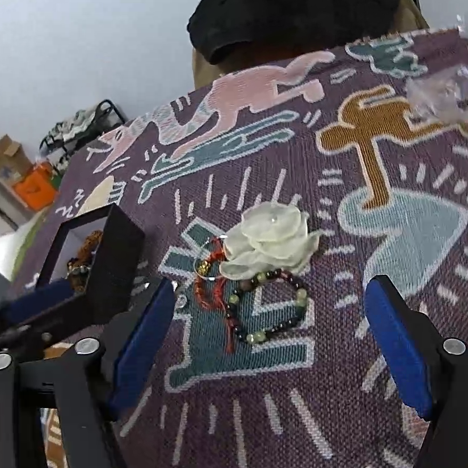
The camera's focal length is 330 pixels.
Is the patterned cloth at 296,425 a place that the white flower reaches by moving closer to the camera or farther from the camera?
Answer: closer
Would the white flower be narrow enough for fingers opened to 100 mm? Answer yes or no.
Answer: Yes.
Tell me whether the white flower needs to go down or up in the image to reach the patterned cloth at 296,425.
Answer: down
